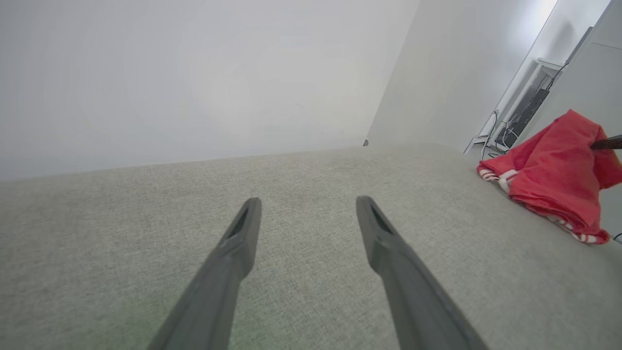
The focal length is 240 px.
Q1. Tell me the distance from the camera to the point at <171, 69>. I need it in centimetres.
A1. 33.0

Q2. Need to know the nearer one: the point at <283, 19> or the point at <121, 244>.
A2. point at <121, 244>

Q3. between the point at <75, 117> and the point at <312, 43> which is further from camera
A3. point at <312, 43>

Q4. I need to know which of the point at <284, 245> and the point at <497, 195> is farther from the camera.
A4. point at <497, 195>

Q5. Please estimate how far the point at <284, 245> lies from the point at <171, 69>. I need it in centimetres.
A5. 30.6

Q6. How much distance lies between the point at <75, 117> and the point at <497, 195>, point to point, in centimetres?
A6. 57.0

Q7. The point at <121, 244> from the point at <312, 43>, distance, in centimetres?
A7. 42.8

